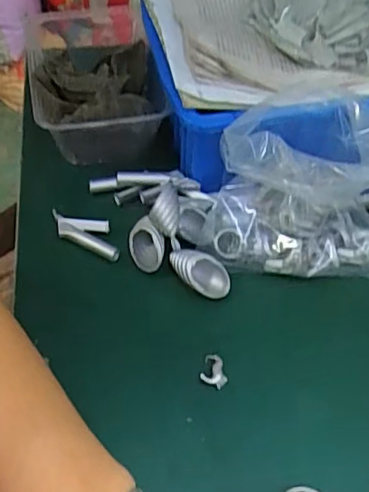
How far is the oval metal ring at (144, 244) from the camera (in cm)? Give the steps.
Opposite edges: (146, 215), (146, 273)
True size ~ 4.3 cm
Apparent size = 273 - 215 = 58 px
Focal length ~ 560 px
Distance from the camera = focal length * true size / apparent size = 560 * 4.3 / 58 = 41.5 cm
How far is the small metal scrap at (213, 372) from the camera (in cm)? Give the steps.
Opposite edges: (216, 354), (216, 389)
True size ~ 2.3 cm
Apparent size = 389 - 354 = 35 px
Distance from the camera = focal length * true size / apparent size = 560 * 2.3 / 35 = 36.8 cm
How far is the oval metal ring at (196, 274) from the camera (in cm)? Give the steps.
Opposite edges: (170, 252), (228, 295)
True size ~ 5.1 cm
Apparent size = sqrt((228 - 170)**2 + (295 - 252)**2) = 72 px
Distance from the camera = focal length * true size / apparent size = 560 * 5.1 / 72 = 39.7 cm
